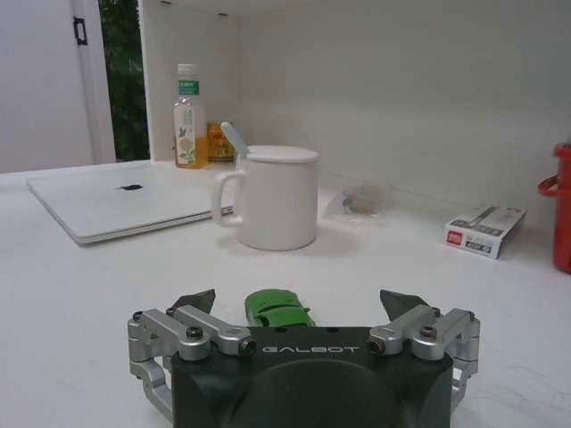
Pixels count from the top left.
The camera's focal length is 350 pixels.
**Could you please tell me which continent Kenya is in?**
Africa

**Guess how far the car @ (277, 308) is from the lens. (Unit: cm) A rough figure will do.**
23 centimeters.

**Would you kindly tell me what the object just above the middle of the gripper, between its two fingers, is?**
A green toy car

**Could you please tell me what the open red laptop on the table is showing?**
The laptop is silver and closed.

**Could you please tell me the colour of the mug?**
White

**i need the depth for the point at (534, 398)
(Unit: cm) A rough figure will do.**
19 centimeters, roughly.

